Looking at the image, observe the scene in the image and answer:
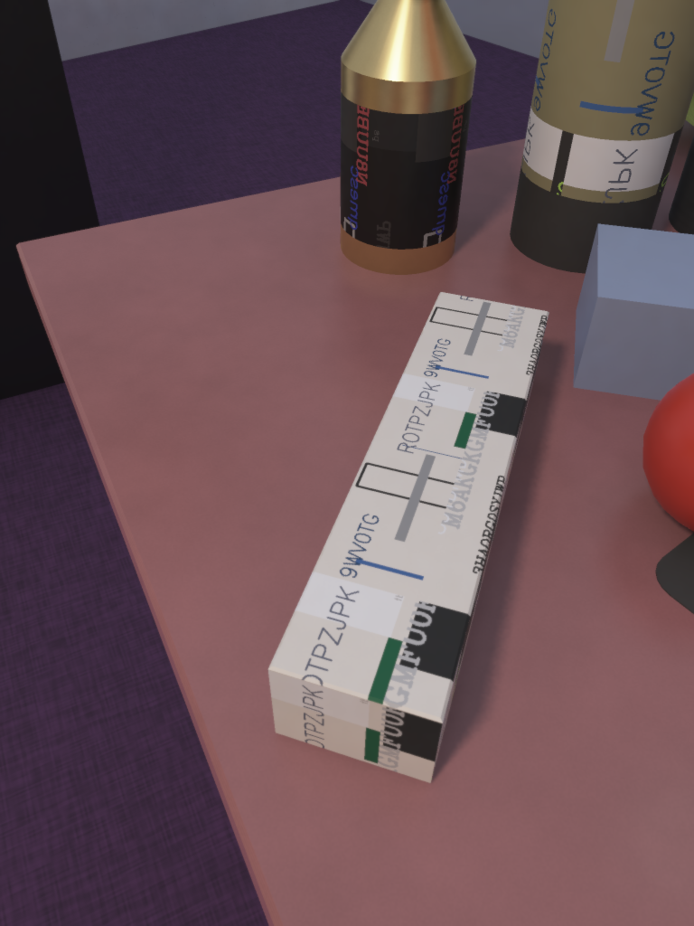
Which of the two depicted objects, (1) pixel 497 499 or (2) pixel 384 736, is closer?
(2) pixel 384 736

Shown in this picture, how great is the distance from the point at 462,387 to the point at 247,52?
10.855 ft

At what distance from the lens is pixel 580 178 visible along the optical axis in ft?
1.257

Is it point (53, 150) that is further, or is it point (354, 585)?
point (53, 150)

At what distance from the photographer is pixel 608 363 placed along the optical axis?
334 millimetres

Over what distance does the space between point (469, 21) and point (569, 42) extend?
341.0 centimetres

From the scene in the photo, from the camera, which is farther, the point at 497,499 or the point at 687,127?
the point at 687,127

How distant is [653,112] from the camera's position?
0.359 metres

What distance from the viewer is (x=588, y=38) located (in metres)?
0.344

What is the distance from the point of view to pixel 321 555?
23.0cm

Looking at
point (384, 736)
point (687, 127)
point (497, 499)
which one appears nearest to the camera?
point (384, 736)

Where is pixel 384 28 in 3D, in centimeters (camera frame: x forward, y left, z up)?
(34.5, -1.7, 19.4)

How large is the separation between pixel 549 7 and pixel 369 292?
0.507ft

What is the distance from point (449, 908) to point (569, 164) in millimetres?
330

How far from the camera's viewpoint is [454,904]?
0.196 metres

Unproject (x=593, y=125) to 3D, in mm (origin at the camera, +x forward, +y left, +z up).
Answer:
(365, -116, 159)

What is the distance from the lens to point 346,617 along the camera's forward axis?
0.702 ft

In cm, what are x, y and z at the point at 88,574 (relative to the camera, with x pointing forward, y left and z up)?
(124.8, 41.8, -18.0)

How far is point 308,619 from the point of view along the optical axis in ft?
0.700

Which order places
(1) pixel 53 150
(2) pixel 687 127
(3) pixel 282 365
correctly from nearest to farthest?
1. (3) pixel 282 365
2. (2) pixel 687 127
3. (1) pixel 53 150

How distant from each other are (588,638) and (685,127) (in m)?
0.465

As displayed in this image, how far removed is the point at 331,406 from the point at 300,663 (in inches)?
6.01

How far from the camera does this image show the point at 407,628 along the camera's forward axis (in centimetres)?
21.1
